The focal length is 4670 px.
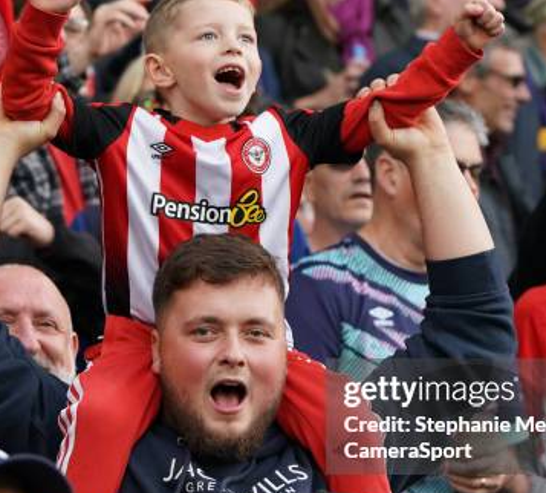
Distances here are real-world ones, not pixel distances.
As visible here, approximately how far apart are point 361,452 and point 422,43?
8.86 meters

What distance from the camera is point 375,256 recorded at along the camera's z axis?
15.3 meters

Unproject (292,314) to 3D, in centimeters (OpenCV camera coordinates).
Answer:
(6, 21, 1463)

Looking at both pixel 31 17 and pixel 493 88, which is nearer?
pixel 31 17

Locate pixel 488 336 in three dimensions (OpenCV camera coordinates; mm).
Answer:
(567, 235, 12292)

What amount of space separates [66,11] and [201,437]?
1138mm

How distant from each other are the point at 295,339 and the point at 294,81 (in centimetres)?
759

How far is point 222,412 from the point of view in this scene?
11.7 meters

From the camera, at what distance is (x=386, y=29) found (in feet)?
76.8

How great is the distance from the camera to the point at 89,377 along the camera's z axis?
39.6 ft

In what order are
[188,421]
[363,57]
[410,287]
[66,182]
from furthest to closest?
[363,57] → [66,182] → [410,287] → [188,421]

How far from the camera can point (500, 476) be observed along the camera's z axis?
44.2 ft

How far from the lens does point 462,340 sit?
40.2 feet

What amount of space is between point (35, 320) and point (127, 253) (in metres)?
1.50

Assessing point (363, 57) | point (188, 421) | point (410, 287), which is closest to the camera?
point (188, 421)

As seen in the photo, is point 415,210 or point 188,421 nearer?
point 188,421

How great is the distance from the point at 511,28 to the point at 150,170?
10.8 meters

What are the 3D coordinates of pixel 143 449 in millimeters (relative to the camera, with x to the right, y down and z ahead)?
(-331, 516, 11901)

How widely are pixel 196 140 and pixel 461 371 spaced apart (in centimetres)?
108

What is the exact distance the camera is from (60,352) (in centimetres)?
1414

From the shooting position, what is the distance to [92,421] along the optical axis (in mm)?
11737

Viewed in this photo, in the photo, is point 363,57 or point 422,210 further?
point 363,57

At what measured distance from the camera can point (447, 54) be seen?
12.3m
